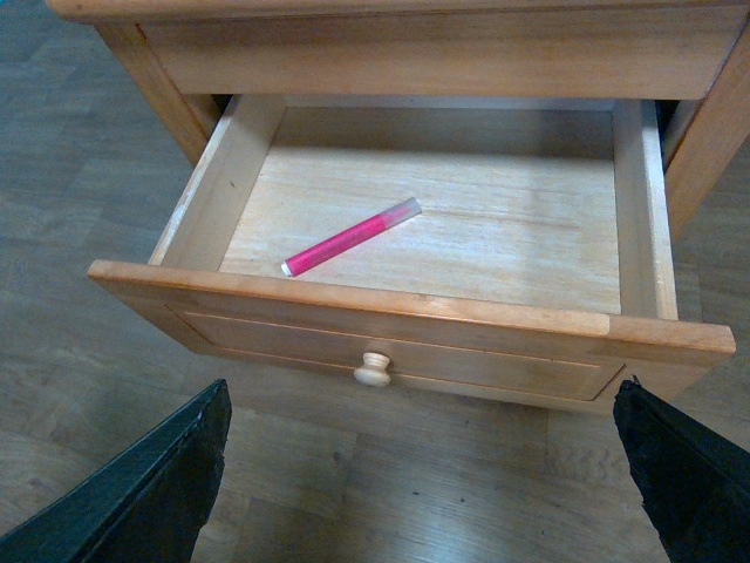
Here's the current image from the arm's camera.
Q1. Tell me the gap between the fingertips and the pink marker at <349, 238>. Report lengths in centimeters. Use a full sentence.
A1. The pink marker at <349, 238> lies roughly 30.8 centimeters from the fingertips.

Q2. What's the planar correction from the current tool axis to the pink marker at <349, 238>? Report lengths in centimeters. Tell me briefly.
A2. Go 3.1 centimeters left and 9.5 centimeters down.

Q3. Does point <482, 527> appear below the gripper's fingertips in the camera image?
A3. Yes.

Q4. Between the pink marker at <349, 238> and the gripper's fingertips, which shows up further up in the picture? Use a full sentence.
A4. The pink marker at <349, 238> is further up in the picture.

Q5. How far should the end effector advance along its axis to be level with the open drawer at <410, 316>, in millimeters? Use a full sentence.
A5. Looking down the gripper's axis, the fingertips are behind the open drawer at <410, 316> by 136 millimeters.

